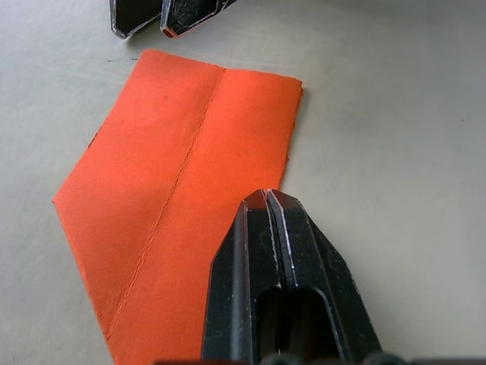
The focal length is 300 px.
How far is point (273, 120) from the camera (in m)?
0.121
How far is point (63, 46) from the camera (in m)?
0.146
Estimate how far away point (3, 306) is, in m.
0.093
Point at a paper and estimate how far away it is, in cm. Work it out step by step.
Pixel: (193, 137)
Opposite edges: (101, 329), (224, 68)
Size in pixels = √((224 − 101)² + (329 − 68)²) = 289 px
True size ≈ 11.0 cm
Distance = focal length × true size / size in pixels = 300 × 11.0 / 289 = 11.4 cm
